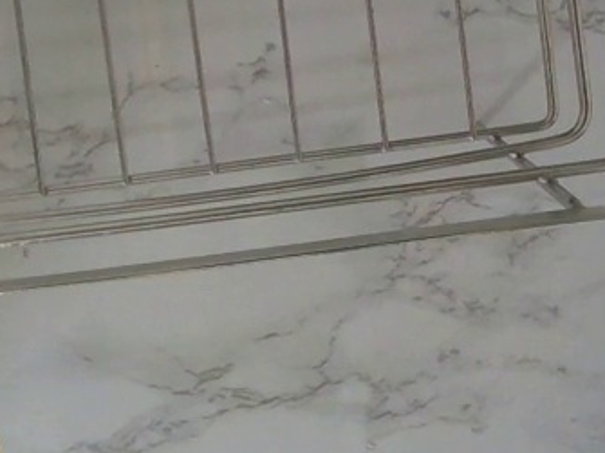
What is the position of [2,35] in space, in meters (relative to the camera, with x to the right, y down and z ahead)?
(-0.113, -0.072, 0.267)

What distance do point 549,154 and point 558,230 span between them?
0.096ft

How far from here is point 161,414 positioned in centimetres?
28.5

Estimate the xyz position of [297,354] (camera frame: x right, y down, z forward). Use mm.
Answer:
(-2, 49, 279)

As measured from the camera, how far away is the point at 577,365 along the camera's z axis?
27.4 cm

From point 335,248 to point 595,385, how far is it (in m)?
0.114

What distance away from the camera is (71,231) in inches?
10.75

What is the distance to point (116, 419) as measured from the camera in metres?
0.286

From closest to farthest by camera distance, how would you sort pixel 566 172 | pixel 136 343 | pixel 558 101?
pixel 566 172, pixel 558 101, pixel 136 343

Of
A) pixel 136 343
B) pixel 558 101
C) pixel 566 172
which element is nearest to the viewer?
pixel 566 172

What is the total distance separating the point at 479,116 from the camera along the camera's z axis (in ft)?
0.858

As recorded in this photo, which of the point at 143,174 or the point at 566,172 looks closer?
the point at 566,172

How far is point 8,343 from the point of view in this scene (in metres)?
0.284

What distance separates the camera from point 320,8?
259 millimetres

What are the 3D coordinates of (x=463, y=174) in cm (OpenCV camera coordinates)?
(6.1, -2.0, 26.6)

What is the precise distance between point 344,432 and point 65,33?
0.608ft

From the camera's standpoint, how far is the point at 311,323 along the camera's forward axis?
277 millimetres

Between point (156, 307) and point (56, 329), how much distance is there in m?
0.039

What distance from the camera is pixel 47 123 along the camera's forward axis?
27.1 cm

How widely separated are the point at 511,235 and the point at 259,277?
9.8 centimetres

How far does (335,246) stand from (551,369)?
0.316 ft

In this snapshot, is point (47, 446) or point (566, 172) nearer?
point (566, 172)
